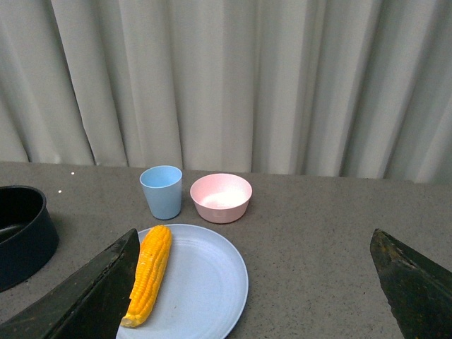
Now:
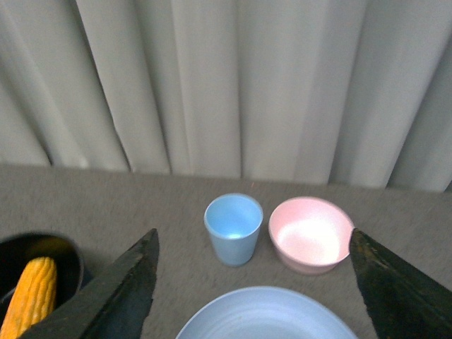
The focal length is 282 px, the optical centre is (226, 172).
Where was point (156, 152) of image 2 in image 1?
[115, 146]
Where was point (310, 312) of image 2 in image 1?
[210, 238]
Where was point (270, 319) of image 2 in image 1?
[181, 246]
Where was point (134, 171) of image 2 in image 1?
[98, 165]
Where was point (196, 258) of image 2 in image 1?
[136, 216]
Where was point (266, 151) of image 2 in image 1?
[200, 145]
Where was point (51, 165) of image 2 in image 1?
[30, 162]
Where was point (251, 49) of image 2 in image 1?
[181, 67]
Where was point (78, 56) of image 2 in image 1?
[58, 69]
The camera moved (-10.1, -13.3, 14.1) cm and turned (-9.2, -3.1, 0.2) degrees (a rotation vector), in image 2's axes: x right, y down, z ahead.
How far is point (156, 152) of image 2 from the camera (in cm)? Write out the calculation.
In image 1: (115, 146)
Lens distortion: small
Without the rotation = (115, 146) rotated by (9.2, 3.1, -0.2) degrees = (129, 101)
Disparity in y = 101 - 152 = -51 px
Pixels from centre = 101 - 172 = -71 px
Depth = (focal length * move down - pixels from centre * move ahead) / disparity = (282 * (-13.3) - (-71) * 14.1) / (-51) = (-3750.6 - (-1001.1)) / (-51) = -2749.5 / (-51) = 53.9 cm
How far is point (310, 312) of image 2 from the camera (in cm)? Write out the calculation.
In image 1: (210, 238)
Lens distortion: small
Without the rotation = (210, 238) rotated by (9.2, 3.1, -0.2) degrees = (226, 192)
Disparity in y = 192 - 312 = -120 px
Pixels from centre = 192 - 172 = 20 px
Depth = (focal length * move down - pixels from centre * move ahead) / disparity = (282 * (-13.3) - 20 * 14.1) / (-120) = (-3750.6 - 282) / (-120) = -4032.6 / (-120) = 33.6 cm
